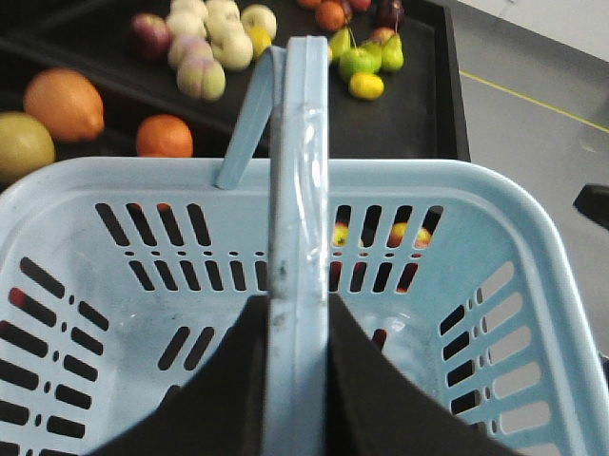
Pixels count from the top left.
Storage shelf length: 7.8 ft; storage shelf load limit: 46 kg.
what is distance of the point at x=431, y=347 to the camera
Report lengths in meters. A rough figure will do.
0.34 meters
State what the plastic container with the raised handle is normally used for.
It is normally used for carrying items, such as shopping.
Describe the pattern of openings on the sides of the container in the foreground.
The sides have rows of elongated, rounded slots.
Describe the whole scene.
A pale blue plastic basket with its handle raised fills most of the view, with dark gripper fingers reaching toward it at the bottom. Behind it, assorted fruit-like items in orange, red, yellow, green and pale colours sit on a dark surface. A grey floor with a yellow line is visible at the upper right.
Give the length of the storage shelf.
7.8 ft
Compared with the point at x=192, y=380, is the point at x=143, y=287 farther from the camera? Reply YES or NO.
YES
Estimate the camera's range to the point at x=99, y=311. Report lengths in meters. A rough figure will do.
0.32 meters
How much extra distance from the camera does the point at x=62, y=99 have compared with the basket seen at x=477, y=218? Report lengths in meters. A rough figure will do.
0.37 meters
